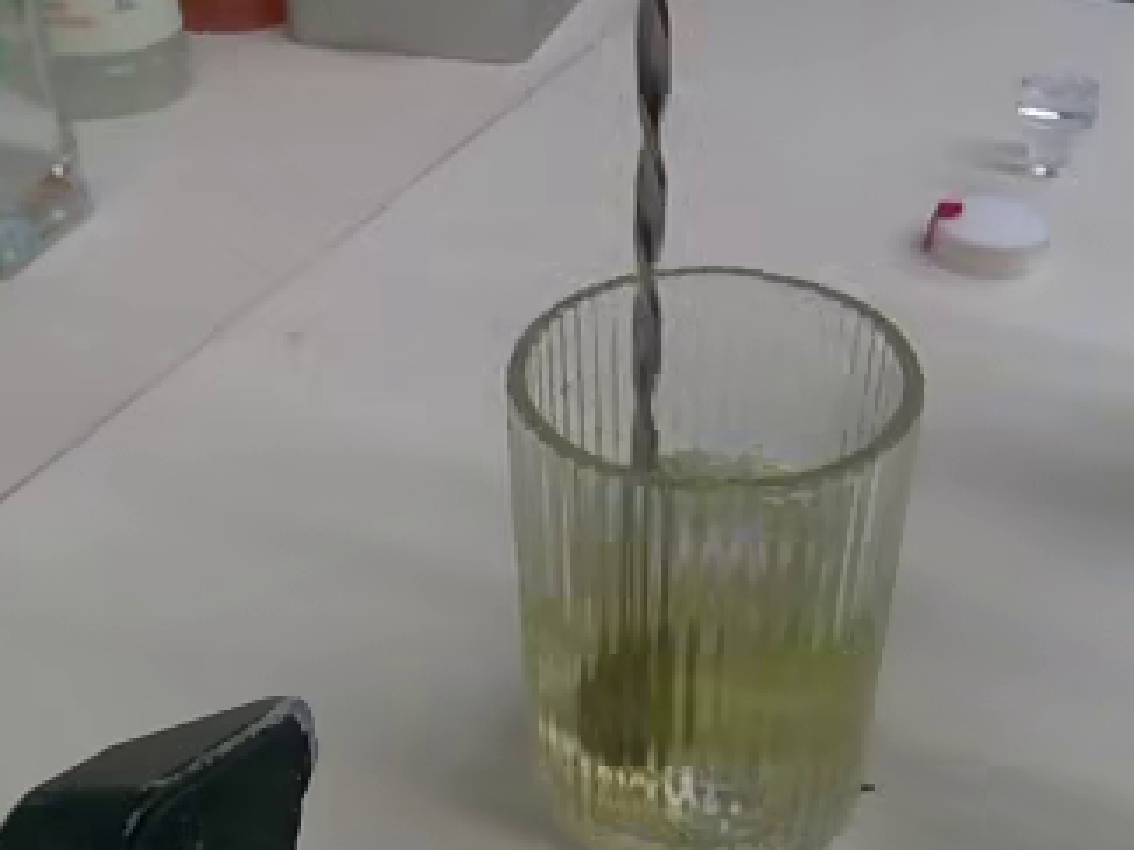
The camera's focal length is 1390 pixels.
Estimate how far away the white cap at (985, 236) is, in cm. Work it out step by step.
True size ≈ 3.9 cm
Opposite edges: (925, 236), (1048, 236)
Size in the image = 1048 - 925 = 123 px
Depth = focal length · true size / size in the image = 1390 · 3.9 / 123 = 44.1 cm
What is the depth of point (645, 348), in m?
0.247
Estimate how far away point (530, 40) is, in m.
0.575
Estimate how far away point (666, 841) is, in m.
0.256
